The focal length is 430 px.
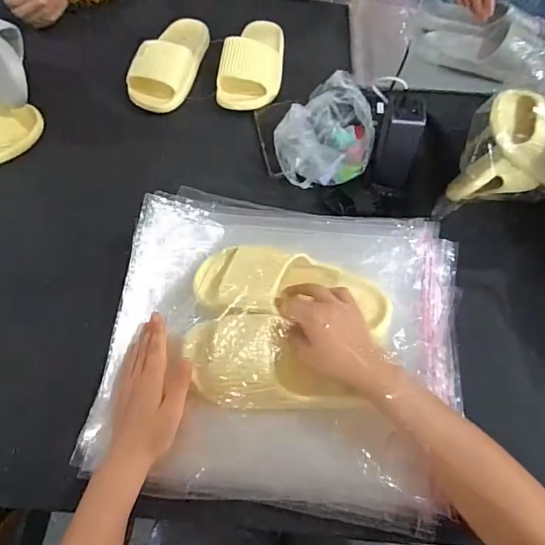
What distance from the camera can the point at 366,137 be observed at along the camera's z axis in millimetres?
641

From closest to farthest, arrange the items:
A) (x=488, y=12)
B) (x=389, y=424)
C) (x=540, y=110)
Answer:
(x=389, y=424), (x=540, y=110), (x=488, y=12)

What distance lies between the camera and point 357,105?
0.650m

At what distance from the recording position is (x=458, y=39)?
32.04 inches

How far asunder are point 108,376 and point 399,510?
13.46 inches

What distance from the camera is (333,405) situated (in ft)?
1.427

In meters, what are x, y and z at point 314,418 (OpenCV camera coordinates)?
(0.044, 0.153, 0.441)

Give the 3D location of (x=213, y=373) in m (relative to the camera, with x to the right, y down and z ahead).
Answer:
(-0.062, 0.110, 0.462)

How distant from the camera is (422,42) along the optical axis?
2.716ft

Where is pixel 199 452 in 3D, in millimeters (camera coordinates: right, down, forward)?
(-75, 190, 448)

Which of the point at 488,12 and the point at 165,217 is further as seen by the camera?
the point at 488,12

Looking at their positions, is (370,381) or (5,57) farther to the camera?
(5,57)

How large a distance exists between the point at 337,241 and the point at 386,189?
12.3cm

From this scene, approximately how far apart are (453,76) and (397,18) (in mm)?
148

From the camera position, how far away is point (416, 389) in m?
0.401

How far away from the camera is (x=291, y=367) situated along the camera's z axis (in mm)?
443

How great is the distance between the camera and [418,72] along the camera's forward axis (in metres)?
0.770

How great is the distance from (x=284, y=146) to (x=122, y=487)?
47.7cm

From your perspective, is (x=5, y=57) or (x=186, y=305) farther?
(x=5, y=57)

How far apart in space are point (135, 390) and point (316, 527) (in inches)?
9.51

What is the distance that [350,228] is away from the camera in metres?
0.570

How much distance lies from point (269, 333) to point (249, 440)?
0.116 metres

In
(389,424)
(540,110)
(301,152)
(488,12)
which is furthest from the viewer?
(488,12)
